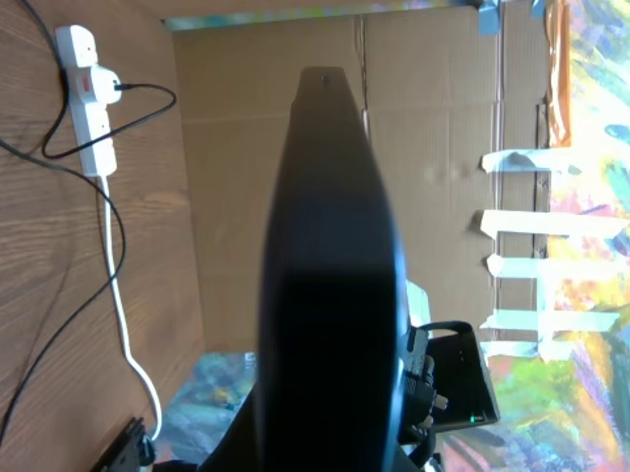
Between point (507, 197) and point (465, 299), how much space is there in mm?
269

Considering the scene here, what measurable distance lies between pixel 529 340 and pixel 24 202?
1.110 metres

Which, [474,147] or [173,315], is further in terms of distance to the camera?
[474,147]

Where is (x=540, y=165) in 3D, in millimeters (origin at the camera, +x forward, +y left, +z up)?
(1018, -527, 165)

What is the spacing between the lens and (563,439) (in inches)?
44.36

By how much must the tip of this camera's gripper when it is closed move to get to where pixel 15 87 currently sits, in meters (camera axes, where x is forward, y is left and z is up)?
(0.382, 0.344, 0.207)

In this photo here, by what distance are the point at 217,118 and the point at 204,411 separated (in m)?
0.784

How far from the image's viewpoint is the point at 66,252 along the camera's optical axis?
55.8 cm

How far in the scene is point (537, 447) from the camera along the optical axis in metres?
1.135

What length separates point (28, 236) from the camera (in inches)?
19.20

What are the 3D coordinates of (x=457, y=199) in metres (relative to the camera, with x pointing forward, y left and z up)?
(1.041, -0.341, 0.087)

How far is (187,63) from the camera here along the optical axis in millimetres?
1003

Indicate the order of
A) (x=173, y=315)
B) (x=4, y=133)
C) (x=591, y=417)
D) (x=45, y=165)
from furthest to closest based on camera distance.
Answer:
(x=591, y=417) > (x=173, y=315) > (x=45, y=165) > (x=4, y=133)

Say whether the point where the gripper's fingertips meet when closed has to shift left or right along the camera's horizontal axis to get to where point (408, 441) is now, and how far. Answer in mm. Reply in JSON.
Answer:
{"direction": "right", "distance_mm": 71}

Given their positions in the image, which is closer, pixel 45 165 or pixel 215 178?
pixel 45 165

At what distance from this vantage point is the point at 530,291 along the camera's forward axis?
106.9 centimetres

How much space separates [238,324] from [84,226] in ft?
1.920

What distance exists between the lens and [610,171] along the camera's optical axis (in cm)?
101.3

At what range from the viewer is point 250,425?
6.5 centimetres

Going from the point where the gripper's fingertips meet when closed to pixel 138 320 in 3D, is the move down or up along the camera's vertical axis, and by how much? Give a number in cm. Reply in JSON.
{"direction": "down", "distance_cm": 11.9}

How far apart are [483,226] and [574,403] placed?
52.4 centimetres

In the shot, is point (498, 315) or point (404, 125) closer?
point (404, 125)

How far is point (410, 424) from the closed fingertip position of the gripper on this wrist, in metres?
0.218

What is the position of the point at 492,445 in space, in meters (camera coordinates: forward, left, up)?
(1.141, -0.470, -0.555)

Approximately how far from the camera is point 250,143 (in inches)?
40.71

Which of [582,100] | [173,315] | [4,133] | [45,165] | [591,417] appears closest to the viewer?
[4,133]

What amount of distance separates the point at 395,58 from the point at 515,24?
10.72 inches
